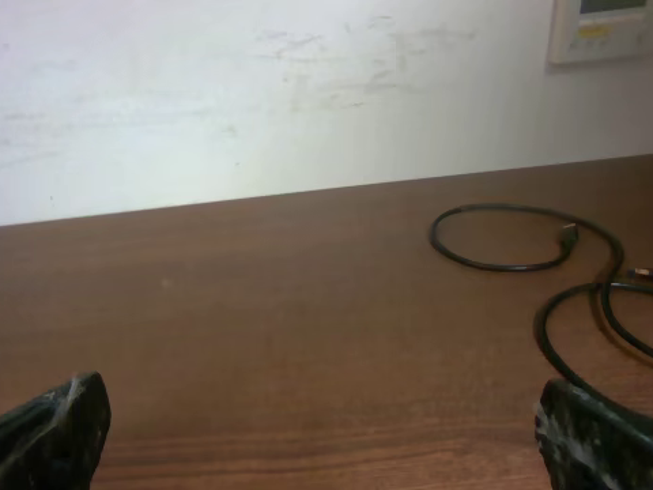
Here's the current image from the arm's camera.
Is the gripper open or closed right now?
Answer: The gripper is open, with its two fingers wide apart.
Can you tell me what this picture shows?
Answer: A brown wooden surface stands against a scuffed white wall, with a black cable lying on the right and dark gripper fingers at the lower corners.
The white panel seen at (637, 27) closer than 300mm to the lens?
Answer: no
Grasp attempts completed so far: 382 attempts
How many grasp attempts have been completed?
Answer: 382 attempts
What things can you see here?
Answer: Black cable, brown tabletop, white wall, wall-mounted device, gripper fingers
